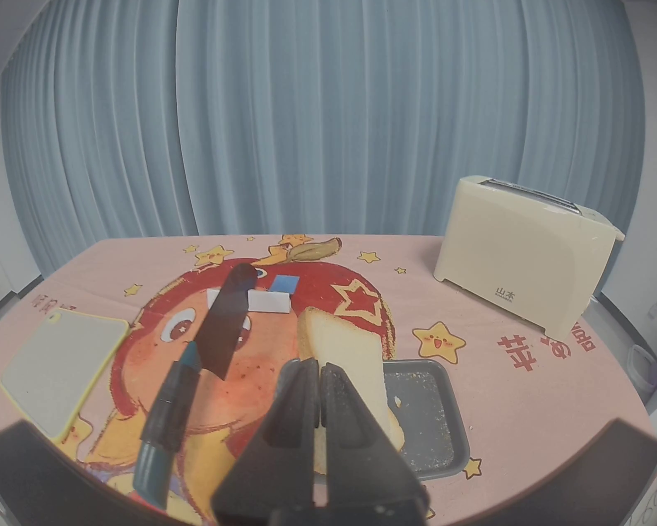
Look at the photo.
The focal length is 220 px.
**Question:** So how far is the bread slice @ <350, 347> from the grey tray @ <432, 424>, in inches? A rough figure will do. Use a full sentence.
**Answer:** The bread slice @ <350, 347> and the grey tray @ <432, 424> sit about 5 inches from each other.

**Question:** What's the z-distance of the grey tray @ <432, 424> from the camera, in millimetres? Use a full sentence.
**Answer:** The grey tray @ <432, 424> is at a depth of 146 millimetres.

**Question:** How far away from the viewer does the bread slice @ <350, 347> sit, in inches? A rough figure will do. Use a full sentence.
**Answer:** Relative to the camera, the bread slice @ <350, 347> sits at a depth of 4 inches.

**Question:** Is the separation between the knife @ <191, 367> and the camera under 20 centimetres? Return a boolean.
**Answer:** True

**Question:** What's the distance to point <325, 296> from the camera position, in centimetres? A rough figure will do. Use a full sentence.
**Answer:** The camera sees point <325, 296> at a depth of 30 centimetres.

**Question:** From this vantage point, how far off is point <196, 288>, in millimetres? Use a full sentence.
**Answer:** Relative to the camera, point <196, 288> sits at a depth of 308 millimetres.

